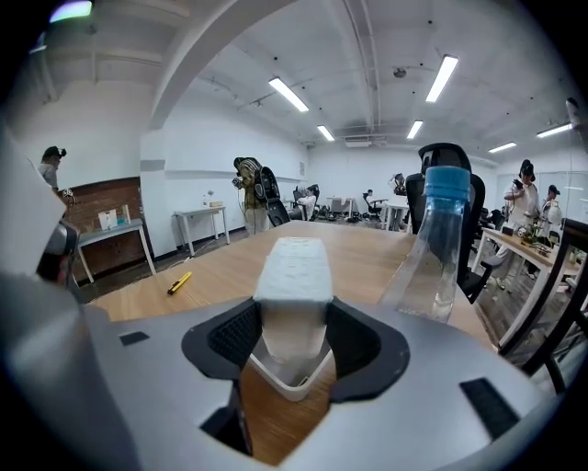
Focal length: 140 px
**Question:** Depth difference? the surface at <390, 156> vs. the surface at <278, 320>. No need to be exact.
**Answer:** The extra depth of the surface at <390, 156> over the surface at <278, 320> is 402 centimeters.

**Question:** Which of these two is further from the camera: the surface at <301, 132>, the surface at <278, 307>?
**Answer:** Of the surface at <301, 132> and the surface at <278, 307>, the more distant from the viewpoint is the surface at <301, 132>.

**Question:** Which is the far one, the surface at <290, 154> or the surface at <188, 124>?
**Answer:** In this photo, of the surface at <290, 154> and the surface at <188, 124>, the more distant one is the surface at <290, 154>.

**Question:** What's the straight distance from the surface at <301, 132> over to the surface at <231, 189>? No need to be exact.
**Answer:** In the real scene, the surface at <301, 132> and the surface at <231, 189> are separated by 349 centimeters, point to point.

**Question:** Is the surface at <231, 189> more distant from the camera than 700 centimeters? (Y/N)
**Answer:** N

